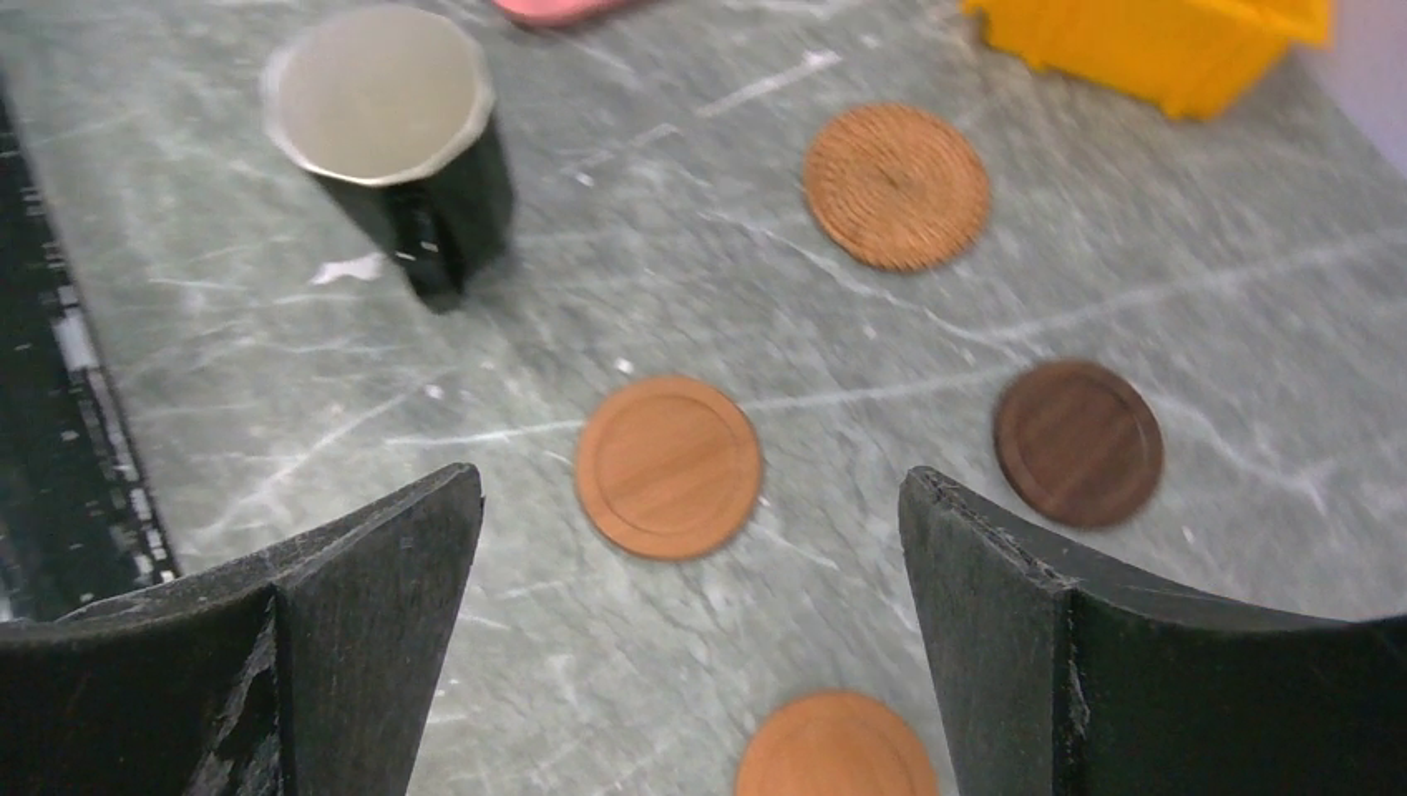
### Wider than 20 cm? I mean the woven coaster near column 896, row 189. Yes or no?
no

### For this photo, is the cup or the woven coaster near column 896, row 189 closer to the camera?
cup

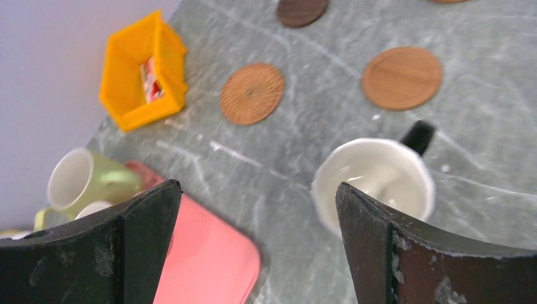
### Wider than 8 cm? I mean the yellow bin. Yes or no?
yes

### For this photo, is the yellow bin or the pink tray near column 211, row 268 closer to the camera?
pink tray

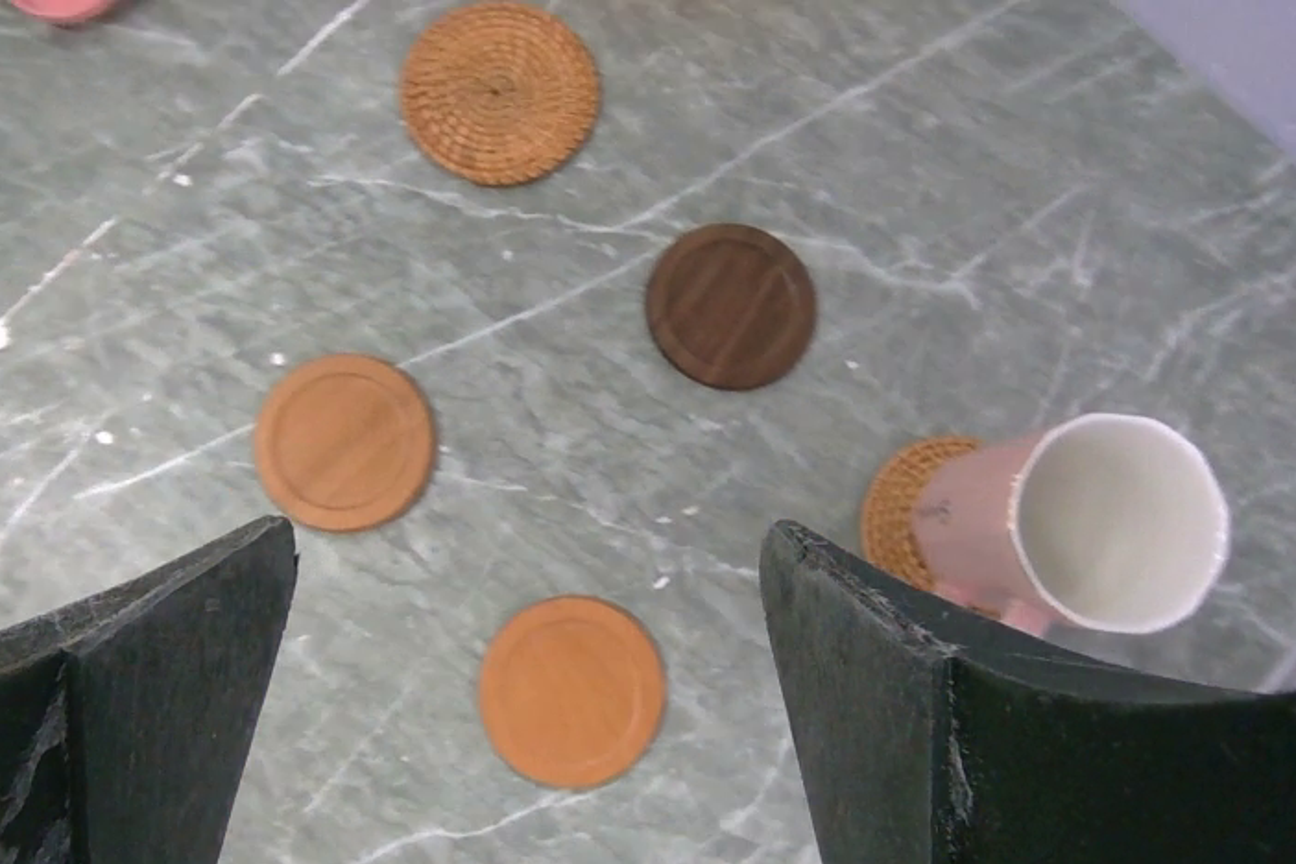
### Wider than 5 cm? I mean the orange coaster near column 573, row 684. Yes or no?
yes

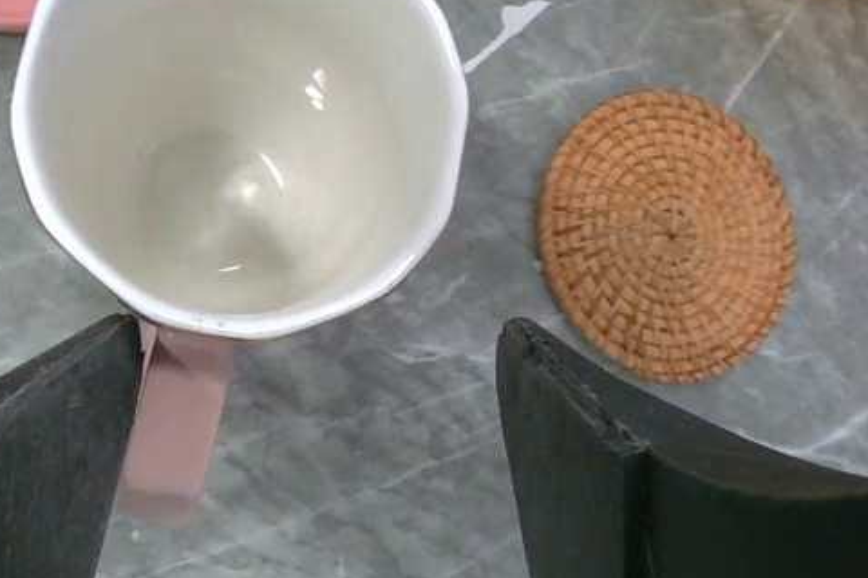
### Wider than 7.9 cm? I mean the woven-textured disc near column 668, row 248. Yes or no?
yes

